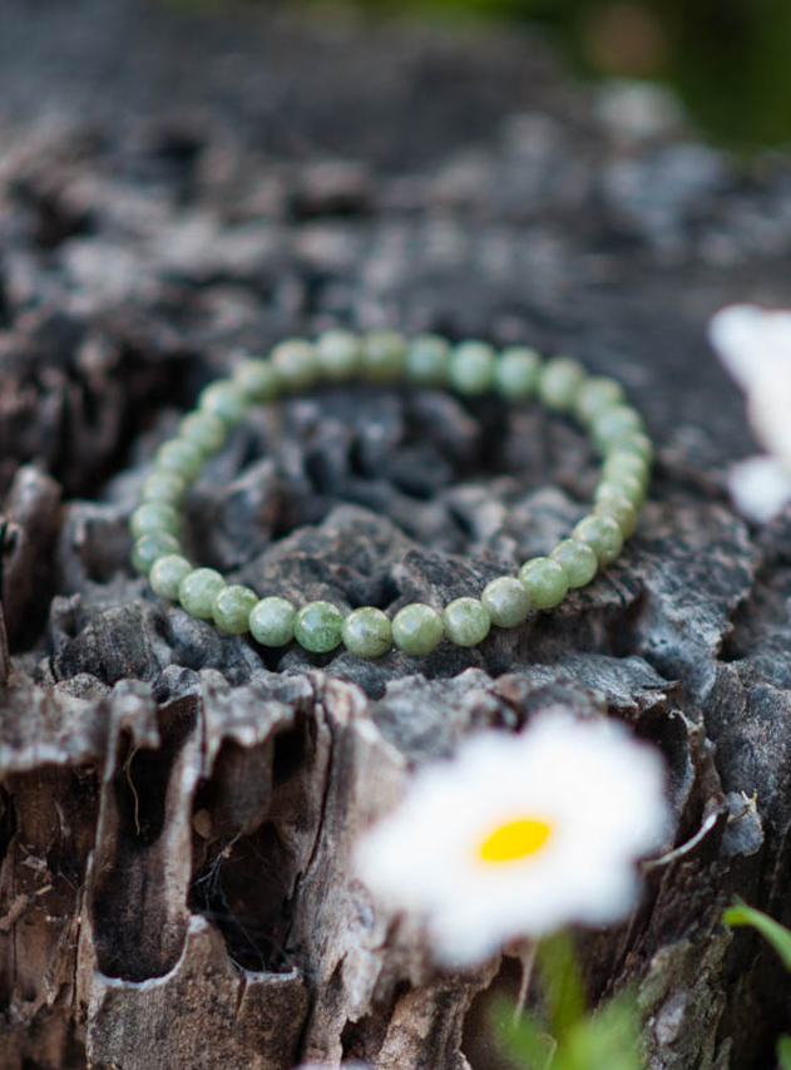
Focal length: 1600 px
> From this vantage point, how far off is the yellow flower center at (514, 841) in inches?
6.8 inches
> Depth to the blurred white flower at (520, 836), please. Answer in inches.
6.8 inches
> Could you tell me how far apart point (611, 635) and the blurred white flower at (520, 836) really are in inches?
1.5 inches
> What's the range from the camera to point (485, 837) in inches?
6.8 inches
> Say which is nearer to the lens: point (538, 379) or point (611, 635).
point (611, 635)
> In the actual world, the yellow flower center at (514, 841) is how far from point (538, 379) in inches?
3.9 inches
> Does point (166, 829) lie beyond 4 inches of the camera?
yes
